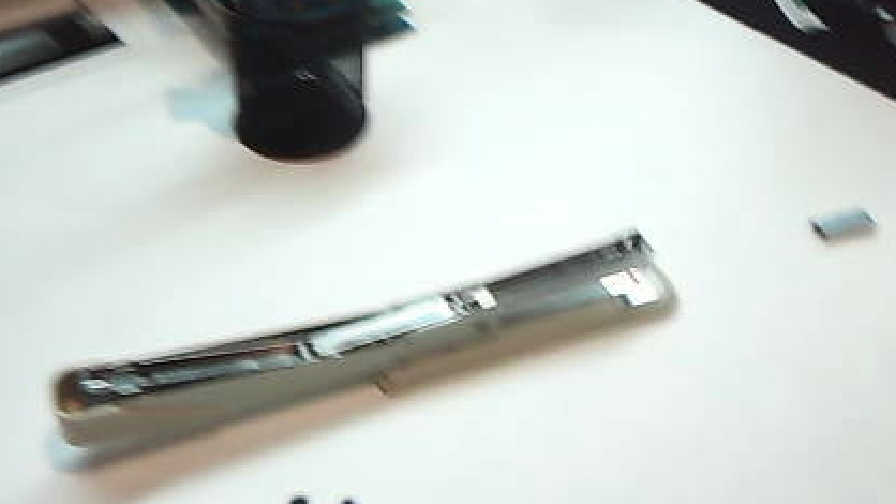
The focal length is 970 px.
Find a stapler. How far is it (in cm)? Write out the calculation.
Position in the image: (356, 344)
Edges: (59, 423), (654, 266)
Apparent size = sqrt((654 - 59)^2 + (423 - 266)^2) = 615 px
Real size: about 27.6 cm
Distance from the camera = focal length * real size / apparent size = 970 * 27.6 / 615 = 43.5 cm
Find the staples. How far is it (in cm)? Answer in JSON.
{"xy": [841, 224], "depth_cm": 54.1}
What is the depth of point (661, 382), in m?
0.452
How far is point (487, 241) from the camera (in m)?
0.520
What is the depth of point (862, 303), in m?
0.497
